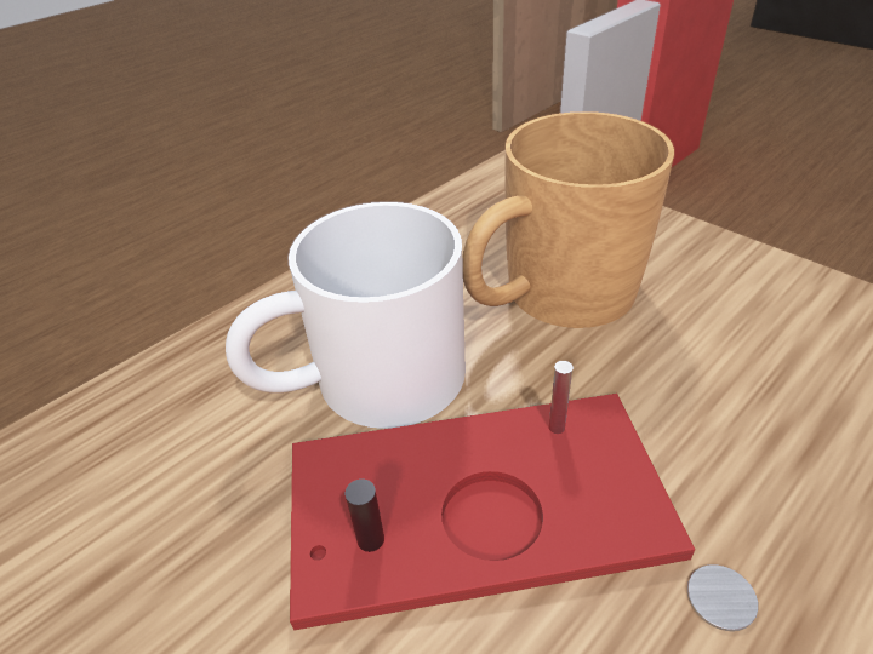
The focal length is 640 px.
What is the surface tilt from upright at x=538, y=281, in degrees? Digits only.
4
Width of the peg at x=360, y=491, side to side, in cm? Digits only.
1.1
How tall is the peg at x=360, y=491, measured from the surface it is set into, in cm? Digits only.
3.3
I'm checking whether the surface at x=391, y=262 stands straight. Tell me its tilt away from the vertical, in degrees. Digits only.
0
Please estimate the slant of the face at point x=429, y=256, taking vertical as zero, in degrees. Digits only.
0
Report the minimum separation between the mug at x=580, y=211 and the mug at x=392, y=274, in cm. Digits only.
0.4
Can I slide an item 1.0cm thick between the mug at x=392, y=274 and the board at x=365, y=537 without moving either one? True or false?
false
